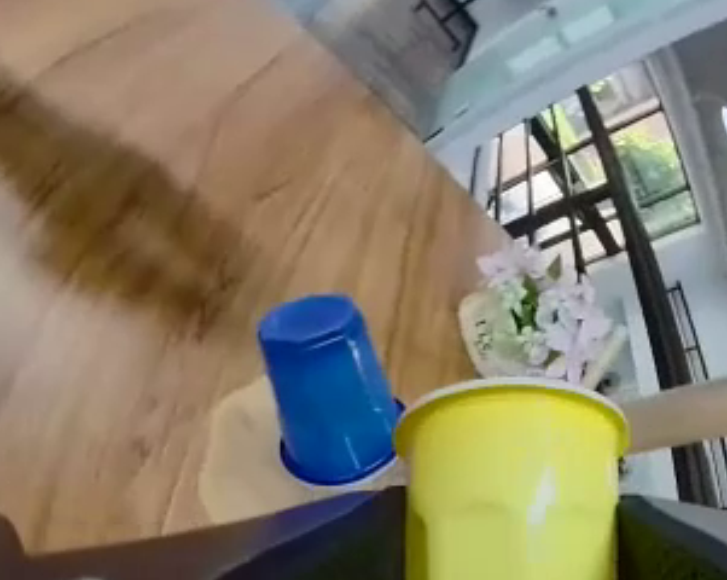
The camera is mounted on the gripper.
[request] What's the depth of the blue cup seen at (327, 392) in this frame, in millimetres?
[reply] 163 mm.
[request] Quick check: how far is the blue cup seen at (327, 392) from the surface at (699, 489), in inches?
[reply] 29.9 in
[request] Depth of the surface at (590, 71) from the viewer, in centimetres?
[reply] It's about 133.0 cm away.
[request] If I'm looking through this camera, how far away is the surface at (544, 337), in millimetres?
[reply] The depth is 338 mm.
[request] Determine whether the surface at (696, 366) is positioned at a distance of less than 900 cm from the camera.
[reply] Yes.
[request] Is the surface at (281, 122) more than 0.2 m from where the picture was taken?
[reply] Yes.
